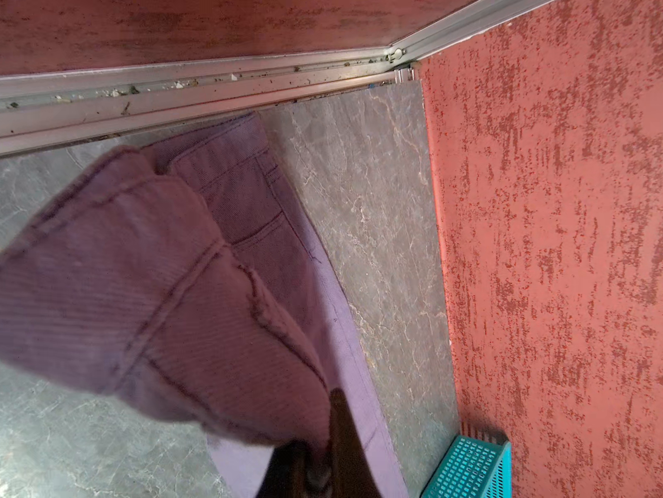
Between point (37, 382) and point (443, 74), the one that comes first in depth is point (37, 382).
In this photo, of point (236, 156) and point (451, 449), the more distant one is point (451, 449).
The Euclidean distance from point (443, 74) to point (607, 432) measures 64.5 centimetres.
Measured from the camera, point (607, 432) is 51.7 centimetres away.
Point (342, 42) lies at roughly 37.3 centimetres from the camera.
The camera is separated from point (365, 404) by 43.6 centimetres.
